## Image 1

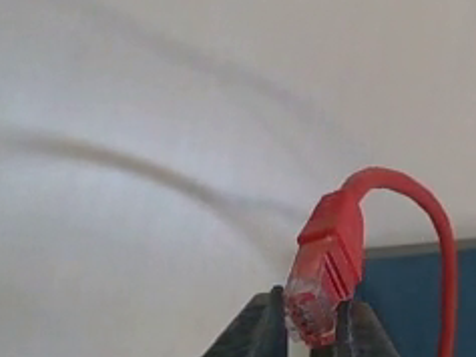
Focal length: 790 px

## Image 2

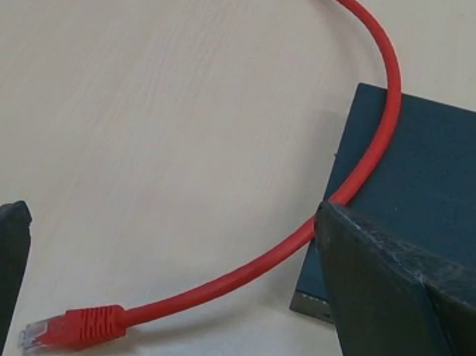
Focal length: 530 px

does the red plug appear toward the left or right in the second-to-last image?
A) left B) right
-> B) right
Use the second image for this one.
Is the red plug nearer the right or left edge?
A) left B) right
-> A) left
